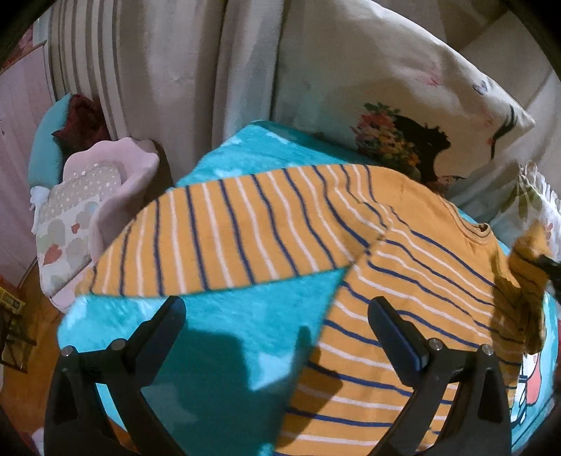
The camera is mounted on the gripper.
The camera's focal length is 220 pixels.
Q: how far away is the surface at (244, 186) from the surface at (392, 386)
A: 27.3 cm
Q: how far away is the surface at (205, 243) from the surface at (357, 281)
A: 15.9 cm
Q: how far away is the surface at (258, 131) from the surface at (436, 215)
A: 34.8 cm
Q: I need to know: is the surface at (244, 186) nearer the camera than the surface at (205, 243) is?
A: No
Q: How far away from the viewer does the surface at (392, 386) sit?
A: 14.6 cm
